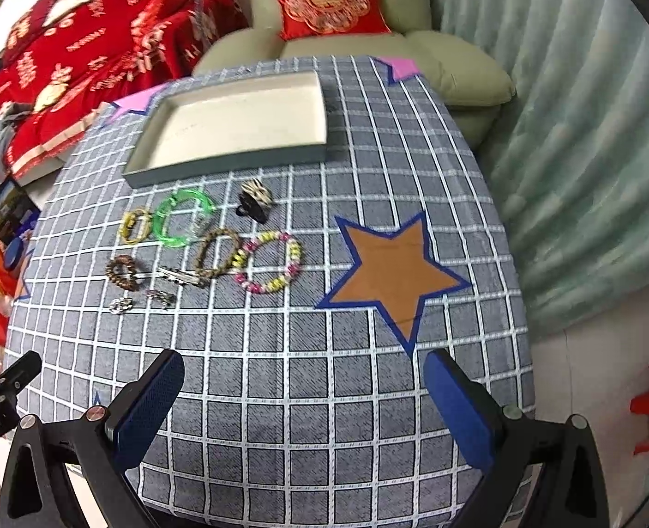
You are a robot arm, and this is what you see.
1. which one is more distant the spot at <333, 182> or the spot at <395, 125>
the spot at <395, 125>
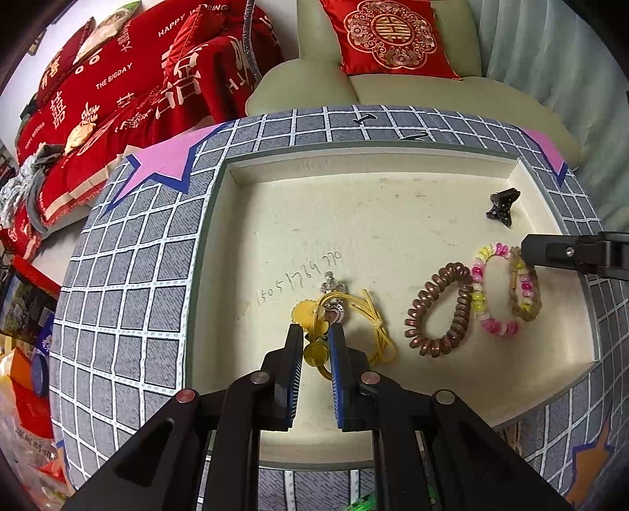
2. which one is more distant the spot at <328, 112> or the spot at <270, 198>
the spot at <328, 112>
